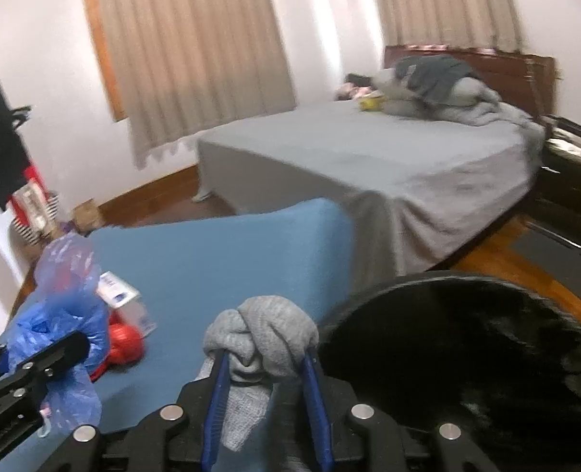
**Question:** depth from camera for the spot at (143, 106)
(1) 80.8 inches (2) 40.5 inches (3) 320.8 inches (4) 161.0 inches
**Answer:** (1)

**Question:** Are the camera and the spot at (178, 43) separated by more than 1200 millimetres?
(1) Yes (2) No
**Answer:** (1)

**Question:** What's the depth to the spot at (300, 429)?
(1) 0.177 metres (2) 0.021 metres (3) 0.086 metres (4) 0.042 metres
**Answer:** (1)

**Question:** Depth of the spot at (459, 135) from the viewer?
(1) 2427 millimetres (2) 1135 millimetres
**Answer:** (2)

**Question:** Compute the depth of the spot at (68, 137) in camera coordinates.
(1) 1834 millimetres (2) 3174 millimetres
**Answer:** (1)

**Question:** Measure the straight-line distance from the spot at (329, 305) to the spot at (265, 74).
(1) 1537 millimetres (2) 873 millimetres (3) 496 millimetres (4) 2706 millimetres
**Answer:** (4)

